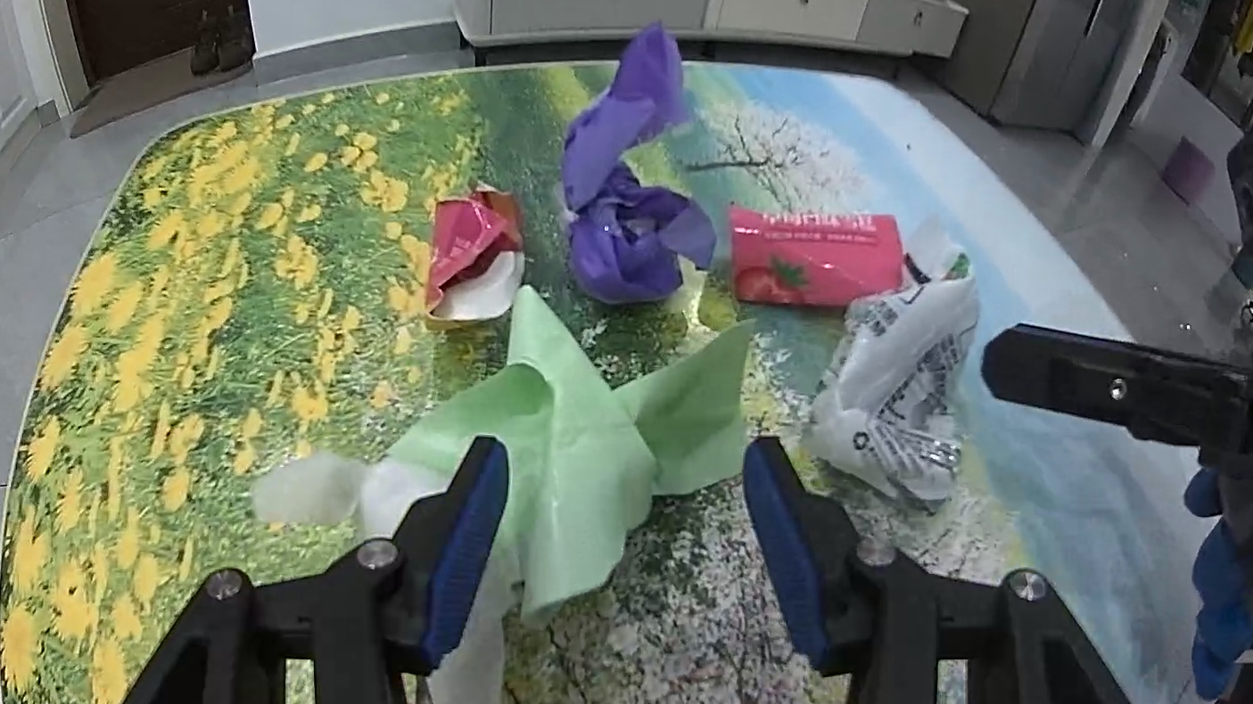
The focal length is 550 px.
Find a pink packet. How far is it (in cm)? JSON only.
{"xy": [820, 261], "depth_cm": 19.3}
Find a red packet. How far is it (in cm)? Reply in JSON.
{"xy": [473, 277], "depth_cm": 17.5}
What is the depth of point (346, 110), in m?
0.276
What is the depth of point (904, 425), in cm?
15.3
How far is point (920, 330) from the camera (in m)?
0.147
